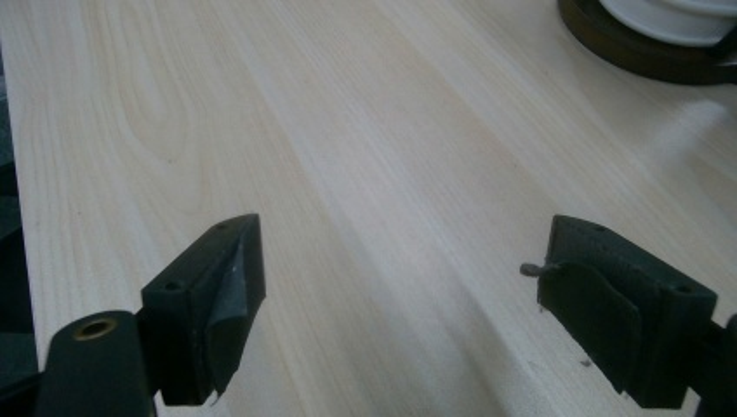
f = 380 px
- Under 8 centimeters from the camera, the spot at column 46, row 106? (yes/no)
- no
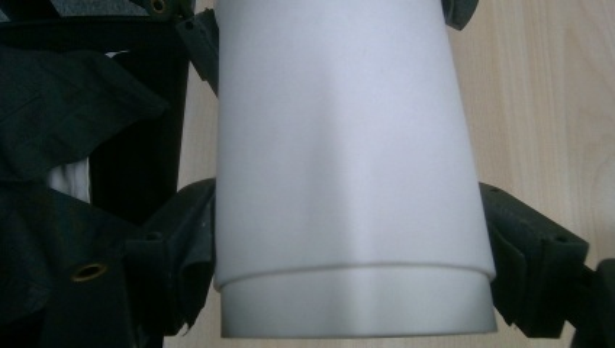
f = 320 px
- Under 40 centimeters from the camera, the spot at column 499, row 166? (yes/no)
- yes
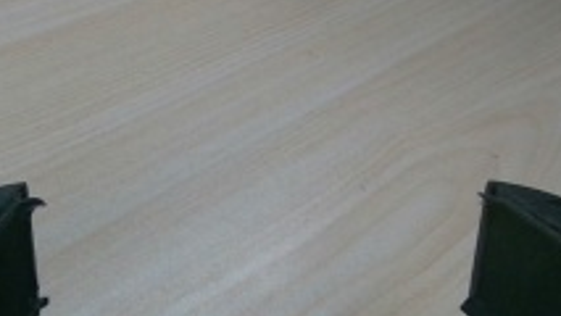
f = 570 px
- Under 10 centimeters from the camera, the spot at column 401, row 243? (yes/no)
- no
